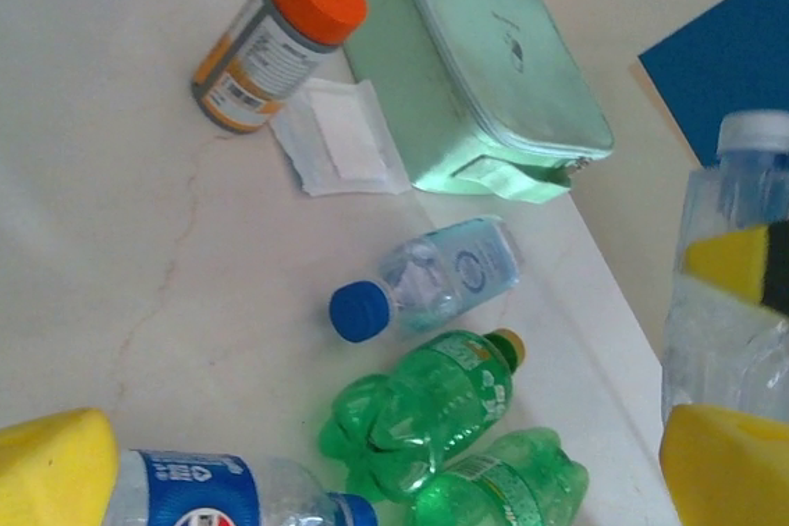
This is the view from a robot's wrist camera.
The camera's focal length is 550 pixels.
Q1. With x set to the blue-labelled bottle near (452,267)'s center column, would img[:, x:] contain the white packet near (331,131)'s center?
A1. no

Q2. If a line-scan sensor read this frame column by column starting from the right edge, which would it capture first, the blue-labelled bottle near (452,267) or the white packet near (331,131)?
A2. the blue-labelled bottle

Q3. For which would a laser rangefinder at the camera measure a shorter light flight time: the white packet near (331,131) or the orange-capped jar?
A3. the orange-capped jar

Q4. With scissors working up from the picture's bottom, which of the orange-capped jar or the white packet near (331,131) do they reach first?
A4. the white packet

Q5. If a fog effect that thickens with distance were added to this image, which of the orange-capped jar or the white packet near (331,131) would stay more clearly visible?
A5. the orange-capped jar

